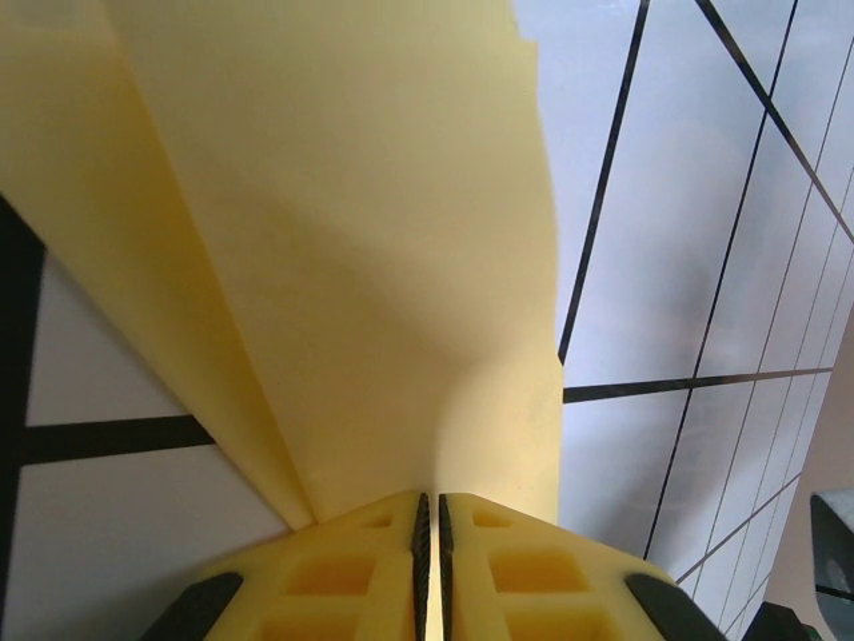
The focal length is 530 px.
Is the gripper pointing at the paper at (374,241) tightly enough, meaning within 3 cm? no
